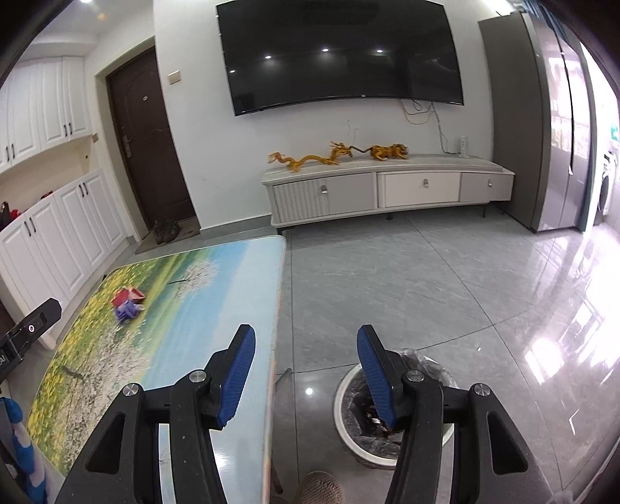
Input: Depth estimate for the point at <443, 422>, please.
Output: 6.3 cm
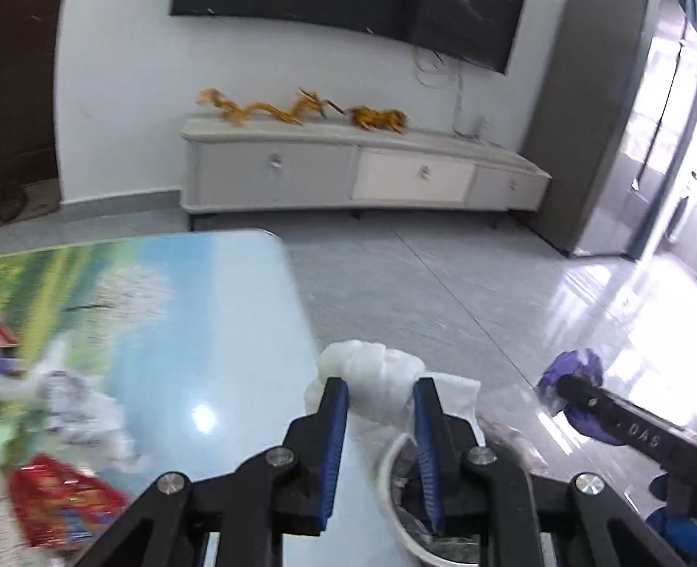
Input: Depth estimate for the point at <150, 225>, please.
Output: 128.7 cm
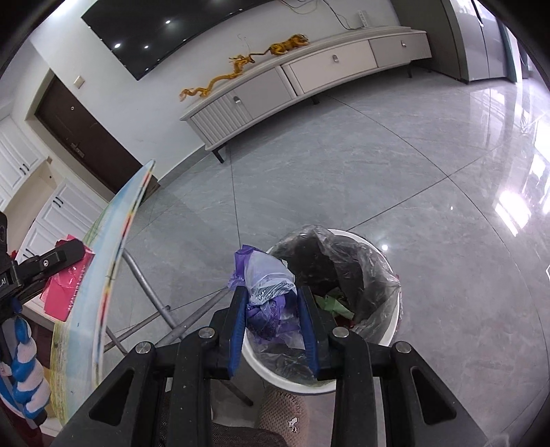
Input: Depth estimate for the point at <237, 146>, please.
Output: 129.7 cm
